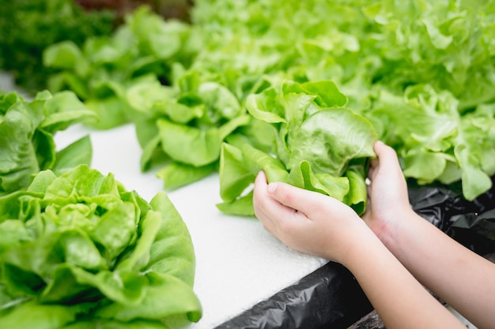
1. How far away does the hydroponic lettuce located at (301, 147) sit from the point where this was shot?
81.0 cm.
2. Is the separation between the point at (301, 276) and the camera under 200 cm? Reply YES or NO.
YES.
3. Find the depth of the point at (378, 194).
83.4 cm.
4. If I'm looking through this camera, how far away is the point at (467, 143)?
94.6 cm.
5. Estimate the distance that separates the hydroponic lettuce located at (301, 147) and the point at (467, 143).
26.6 cm.
